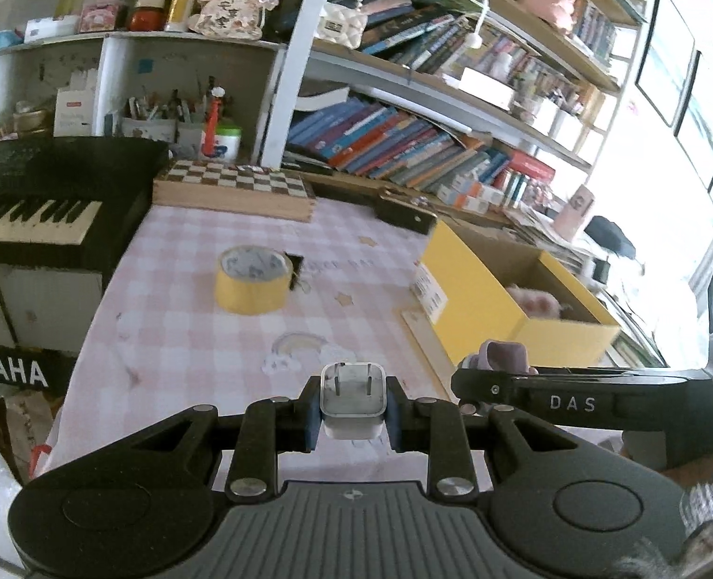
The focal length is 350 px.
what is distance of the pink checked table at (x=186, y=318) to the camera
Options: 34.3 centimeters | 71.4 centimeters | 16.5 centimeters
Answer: 34.3 centimeters
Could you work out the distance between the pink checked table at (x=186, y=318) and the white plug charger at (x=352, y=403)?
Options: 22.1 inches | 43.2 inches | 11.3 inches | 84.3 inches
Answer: 11.3 inches
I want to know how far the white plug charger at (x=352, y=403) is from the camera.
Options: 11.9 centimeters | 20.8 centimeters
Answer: 11.9 centimeters
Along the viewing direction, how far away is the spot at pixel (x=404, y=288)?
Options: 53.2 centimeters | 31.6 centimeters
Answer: 53.2 centimeters
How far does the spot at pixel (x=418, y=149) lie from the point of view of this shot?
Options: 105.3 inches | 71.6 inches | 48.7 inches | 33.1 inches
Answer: 33.1 inches
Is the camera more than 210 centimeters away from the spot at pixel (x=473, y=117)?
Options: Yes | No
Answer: No
